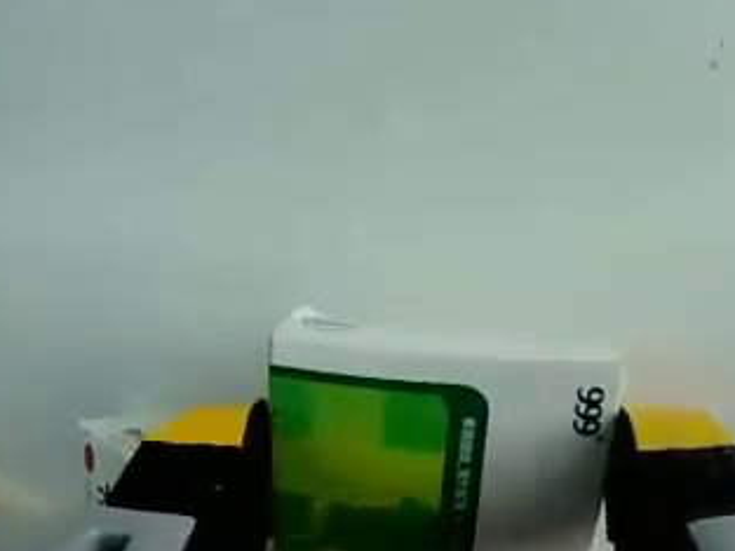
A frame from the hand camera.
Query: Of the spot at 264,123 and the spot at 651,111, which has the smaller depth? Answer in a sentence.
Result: The nearer one is the spot at 651,111.
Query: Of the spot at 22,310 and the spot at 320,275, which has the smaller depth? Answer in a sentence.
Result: The nearer one is the spot at 320,275.
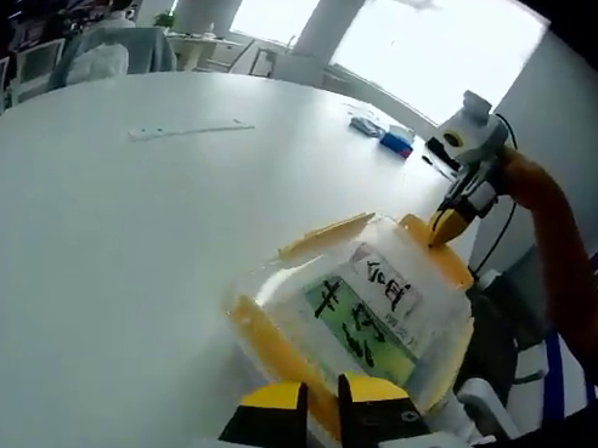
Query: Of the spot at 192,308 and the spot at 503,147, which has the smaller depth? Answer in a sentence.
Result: The nearer one is the spot at 192,308.
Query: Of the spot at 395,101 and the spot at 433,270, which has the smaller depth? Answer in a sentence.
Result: The nearer one is the spot at 433,270.
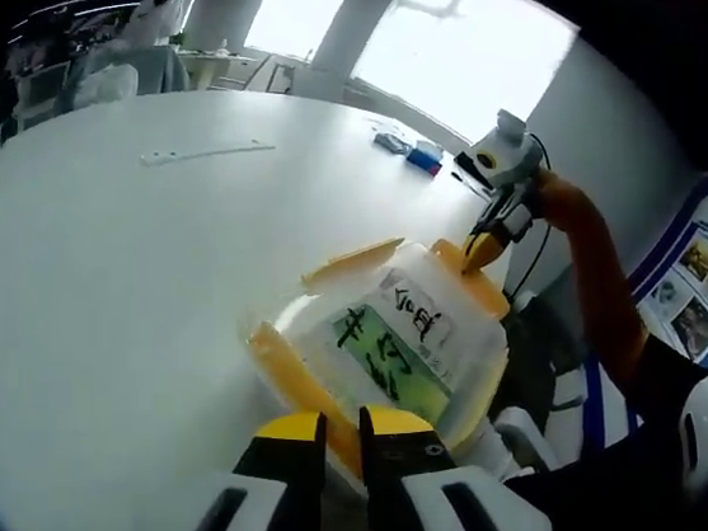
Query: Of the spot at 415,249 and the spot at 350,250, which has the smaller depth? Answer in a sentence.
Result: The nearer one is the spot at 415,249.
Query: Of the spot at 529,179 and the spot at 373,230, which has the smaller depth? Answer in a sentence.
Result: The nearer one is the spot at 529,179.
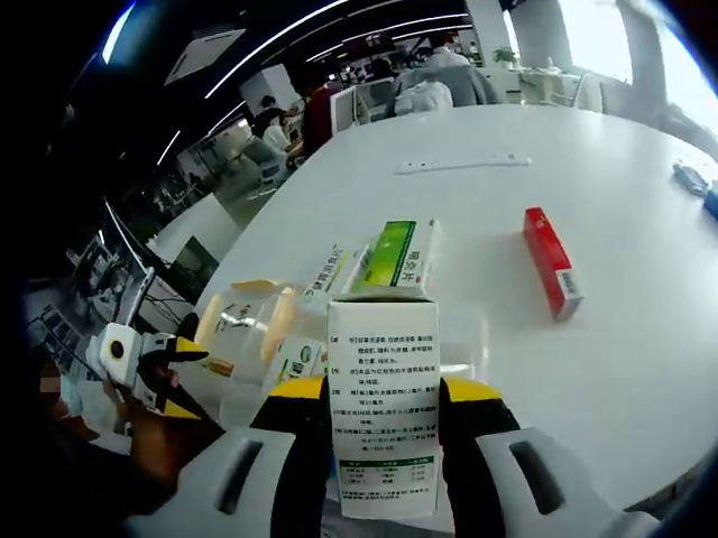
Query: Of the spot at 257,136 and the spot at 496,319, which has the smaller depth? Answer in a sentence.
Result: The nearer one is the spot at 496,319.
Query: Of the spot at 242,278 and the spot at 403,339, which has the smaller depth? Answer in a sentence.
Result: The nearer one is the spot at 403,339.
